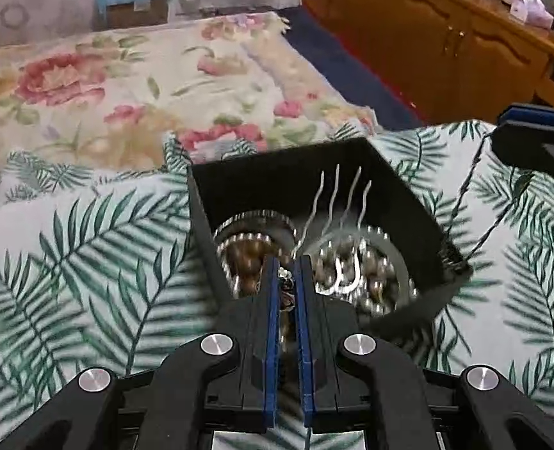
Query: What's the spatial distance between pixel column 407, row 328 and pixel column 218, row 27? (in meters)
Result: Around 1.228 meters, point to point.
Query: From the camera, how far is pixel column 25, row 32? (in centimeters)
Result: About 146.7 centimeters.
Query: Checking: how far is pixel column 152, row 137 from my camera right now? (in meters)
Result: 0.759 meters, roughly.
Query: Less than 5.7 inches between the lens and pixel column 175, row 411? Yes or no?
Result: Yes.
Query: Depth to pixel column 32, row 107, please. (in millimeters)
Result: That's 796 millimeters.
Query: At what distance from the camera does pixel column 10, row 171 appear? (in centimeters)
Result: It's roughly 56.7 centimeters from the lens.
